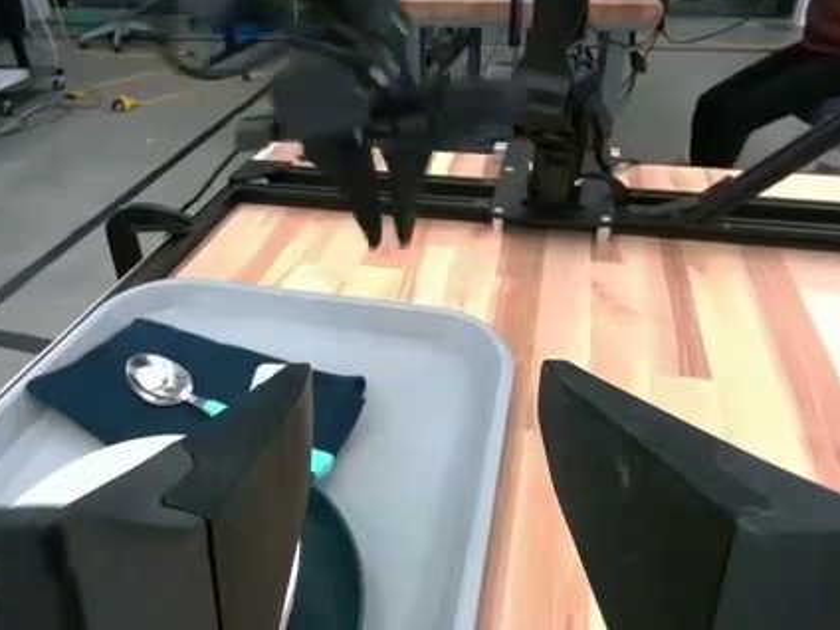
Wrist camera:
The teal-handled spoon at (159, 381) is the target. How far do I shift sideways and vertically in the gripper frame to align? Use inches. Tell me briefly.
Shift 6.9 inches to the left and 7.3 inches down.
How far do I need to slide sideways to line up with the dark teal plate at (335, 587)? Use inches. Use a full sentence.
Compared with the fingertips, the dark teal plate at (335, 587) sits off to the side by 1.2 inches to the left.
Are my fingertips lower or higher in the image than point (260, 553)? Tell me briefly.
The fingertips are higher in the image.
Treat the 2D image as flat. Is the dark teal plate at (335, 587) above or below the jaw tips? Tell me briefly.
The dark teal plate at (335, 587) appears below the jaw tips in the 2D image.
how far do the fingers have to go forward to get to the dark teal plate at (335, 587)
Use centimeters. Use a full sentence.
The along-axis distance from the fingertips to the dark teal plate at (335, 587) works out to 16.3 centimeters.
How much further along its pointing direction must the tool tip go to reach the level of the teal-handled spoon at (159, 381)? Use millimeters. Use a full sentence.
For the fingertips to be even with the teal-handled spoon at (159, 381), the arm must advance 340 millimeters.
